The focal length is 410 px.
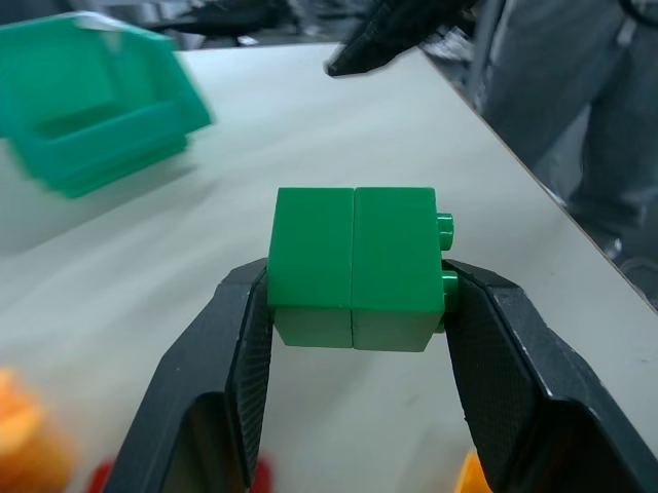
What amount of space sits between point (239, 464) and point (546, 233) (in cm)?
24.0

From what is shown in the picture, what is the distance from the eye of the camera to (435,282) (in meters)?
0.087

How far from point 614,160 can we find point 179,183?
3.172 ft

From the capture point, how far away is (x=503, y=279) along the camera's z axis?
0.275ft

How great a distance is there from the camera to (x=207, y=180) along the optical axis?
0.295 meters

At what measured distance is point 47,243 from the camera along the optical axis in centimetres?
24.6

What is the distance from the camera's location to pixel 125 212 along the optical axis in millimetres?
268

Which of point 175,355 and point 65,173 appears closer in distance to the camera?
point 175,355

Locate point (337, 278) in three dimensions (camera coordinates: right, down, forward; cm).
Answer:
(0.2, 0.7, 8.9)

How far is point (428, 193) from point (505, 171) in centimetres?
23.3

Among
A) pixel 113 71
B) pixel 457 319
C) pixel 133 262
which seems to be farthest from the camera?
pixel 113 71

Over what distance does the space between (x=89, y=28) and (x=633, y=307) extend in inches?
17.74

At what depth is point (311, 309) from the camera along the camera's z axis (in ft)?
0.286

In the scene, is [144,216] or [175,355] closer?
[175,355]

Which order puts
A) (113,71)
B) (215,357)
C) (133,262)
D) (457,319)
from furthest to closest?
(113,71)
(133,262)
(457,319)
(215,357)

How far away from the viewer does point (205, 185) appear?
291 millimetres

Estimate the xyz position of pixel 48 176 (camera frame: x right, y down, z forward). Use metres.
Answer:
(-0.188, -0.049, 0.269)

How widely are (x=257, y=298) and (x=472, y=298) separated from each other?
0.042m

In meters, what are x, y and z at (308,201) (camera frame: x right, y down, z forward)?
(-0.005, -0.011, 0.100)

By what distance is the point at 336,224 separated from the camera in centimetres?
9.7

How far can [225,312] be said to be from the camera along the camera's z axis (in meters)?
0.071

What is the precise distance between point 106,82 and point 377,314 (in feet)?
1.286

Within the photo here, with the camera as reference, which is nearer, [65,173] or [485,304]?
[485,304]
